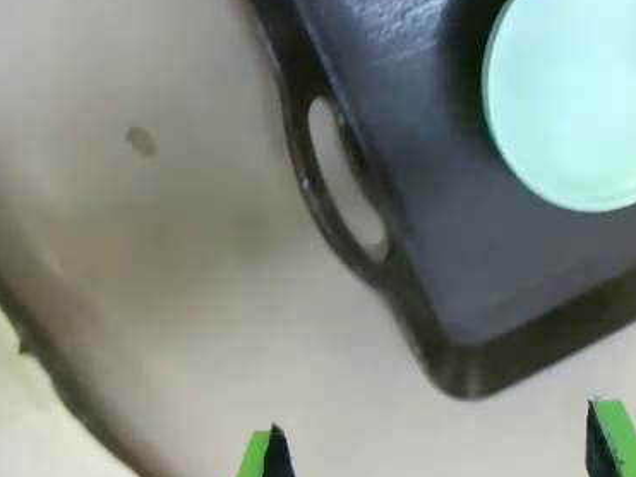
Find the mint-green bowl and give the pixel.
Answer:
[600, 78]

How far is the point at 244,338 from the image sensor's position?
0.33 metres

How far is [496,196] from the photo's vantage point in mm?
307

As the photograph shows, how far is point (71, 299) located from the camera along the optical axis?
0.995 feet

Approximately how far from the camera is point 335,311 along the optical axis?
333 millimetres

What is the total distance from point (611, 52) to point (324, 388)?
0.24 m

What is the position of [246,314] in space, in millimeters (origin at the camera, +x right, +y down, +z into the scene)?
(-38, 40, 327)

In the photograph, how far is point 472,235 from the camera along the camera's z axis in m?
0.32

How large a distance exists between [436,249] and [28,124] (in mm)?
211

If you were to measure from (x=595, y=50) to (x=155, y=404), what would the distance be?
29.6cm

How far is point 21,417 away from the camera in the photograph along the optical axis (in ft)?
1.01

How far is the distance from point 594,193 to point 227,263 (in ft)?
0.60

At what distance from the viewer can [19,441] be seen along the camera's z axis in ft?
1.01

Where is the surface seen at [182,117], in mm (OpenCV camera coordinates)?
(-63, -55, 278)

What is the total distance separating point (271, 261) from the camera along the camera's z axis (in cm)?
31.6
